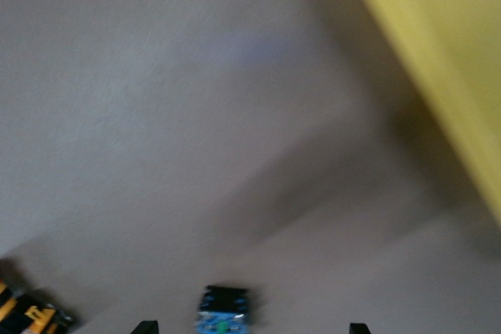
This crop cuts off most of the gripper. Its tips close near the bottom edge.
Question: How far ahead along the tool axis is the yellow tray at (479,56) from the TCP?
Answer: 41 mm

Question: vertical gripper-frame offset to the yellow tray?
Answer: up by 143 mm

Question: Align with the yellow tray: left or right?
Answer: right

